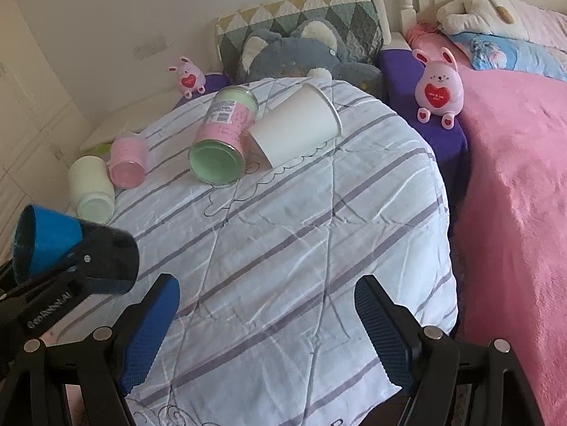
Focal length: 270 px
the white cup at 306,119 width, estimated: 62 mm.
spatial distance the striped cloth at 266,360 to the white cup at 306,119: 227 mm.
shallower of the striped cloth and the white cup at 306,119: The striped cloth.
